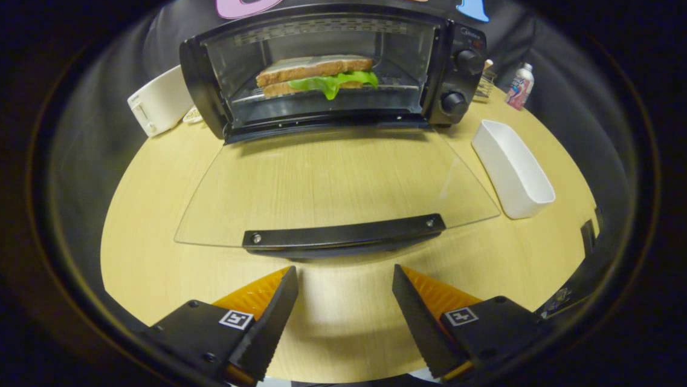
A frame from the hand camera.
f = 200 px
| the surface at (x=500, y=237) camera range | 0.158 m |
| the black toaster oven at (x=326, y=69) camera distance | 0.157 m |
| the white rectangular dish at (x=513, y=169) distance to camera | 0.147 m |
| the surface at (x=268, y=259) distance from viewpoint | 0.154 m |
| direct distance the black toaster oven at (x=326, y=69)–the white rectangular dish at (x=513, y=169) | 0.221 m |
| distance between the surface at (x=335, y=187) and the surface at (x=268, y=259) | 0.099 m |
